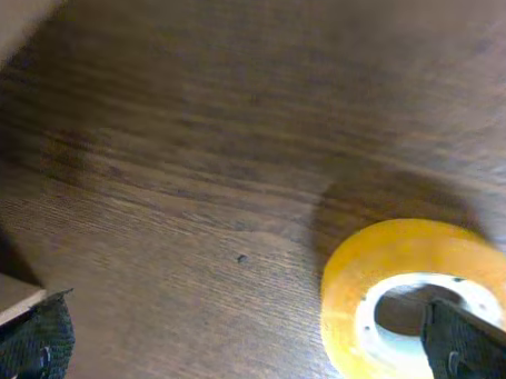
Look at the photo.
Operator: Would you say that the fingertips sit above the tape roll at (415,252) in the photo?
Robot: no
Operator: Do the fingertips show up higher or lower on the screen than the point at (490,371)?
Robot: higher
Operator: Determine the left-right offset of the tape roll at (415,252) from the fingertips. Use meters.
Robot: right: 0.046 meters
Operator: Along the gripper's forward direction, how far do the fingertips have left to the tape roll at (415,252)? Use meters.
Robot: roughly 0.012 meters
